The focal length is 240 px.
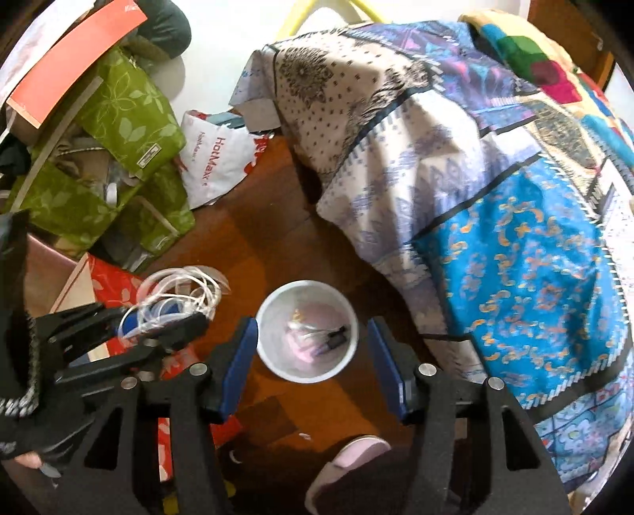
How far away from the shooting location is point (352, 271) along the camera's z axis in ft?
2.010

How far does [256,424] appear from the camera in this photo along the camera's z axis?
520 millimetres

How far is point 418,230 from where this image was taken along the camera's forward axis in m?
0.218

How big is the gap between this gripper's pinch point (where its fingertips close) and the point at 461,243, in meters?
0.154

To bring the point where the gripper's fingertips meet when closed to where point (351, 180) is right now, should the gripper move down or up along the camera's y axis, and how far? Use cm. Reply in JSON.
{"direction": "up", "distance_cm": 11.6}

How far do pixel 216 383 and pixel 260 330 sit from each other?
14.25 inches

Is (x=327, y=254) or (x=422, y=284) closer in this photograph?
(x=422, y=284)

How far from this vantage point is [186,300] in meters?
0.156

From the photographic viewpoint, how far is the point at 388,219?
0.229 meters

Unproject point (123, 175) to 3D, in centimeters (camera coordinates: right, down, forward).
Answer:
(-39.9, -18.6, 38.9)

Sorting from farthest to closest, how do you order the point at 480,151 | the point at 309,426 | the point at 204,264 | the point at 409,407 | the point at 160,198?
the point at 204,264 → the point at 160,198 → the point at 309,426 → the point at 480,151 → the point at 409,407

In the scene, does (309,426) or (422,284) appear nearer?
(422,284)

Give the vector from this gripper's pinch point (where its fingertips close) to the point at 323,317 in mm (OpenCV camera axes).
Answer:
(32, 92, 424)

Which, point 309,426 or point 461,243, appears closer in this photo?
point 461,243

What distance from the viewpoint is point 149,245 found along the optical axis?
65.9 cm

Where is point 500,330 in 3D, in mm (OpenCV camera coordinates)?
(179, 64, 171)

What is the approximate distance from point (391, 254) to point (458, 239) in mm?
80

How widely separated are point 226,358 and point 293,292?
37.0cm

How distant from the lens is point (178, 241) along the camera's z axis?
730 millimetres

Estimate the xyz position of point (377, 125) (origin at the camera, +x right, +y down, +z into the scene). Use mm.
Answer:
(59, -118, 182)

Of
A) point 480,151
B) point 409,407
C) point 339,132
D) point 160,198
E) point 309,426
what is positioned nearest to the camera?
point 409,407

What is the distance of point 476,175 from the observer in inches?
6.56

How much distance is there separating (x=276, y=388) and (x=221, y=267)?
14.38 inches

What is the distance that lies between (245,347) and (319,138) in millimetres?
266

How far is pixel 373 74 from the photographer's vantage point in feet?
0.539

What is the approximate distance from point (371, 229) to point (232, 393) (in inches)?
8.68

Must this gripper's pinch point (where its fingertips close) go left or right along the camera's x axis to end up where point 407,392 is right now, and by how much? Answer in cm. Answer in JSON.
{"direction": "right", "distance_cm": 3.1}
